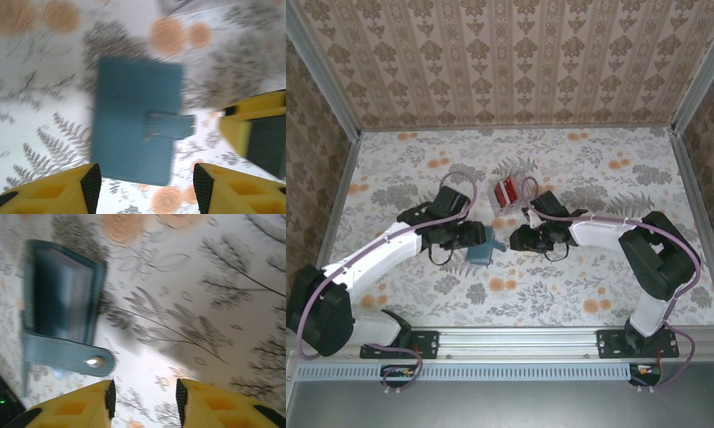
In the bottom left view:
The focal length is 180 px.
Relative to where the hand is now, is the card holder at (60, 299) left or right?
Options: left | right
left
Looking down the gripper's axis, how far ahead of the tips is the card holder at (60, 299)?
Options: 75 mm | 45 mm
45 mm
